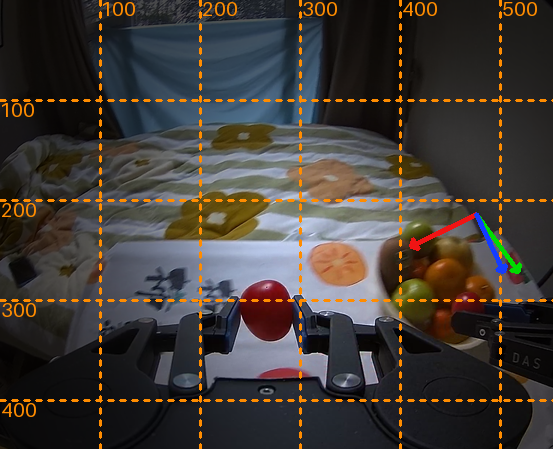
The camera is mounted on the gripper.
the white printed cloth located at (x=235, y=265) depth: 36 cm.
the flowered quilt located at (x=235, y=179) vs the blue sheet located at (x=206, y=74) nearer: The flowered quilt.
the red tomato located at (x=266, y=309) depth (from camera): 13 cm.
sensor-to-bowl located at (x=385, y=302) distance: 28 cm.
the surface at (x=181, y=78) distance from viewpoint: 132 cm.
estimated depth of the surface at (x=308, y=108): 154 cm.
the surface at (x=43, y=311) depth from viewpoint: 44 cm.
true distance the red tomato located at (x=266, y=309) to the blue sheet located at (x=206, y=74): 155 cm.
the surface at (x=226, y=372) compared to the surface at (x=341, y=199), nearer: The surface at (x=226, y=372).
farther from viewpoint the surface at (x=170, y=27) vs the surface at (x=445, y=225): The surface at (x=170, y=27).
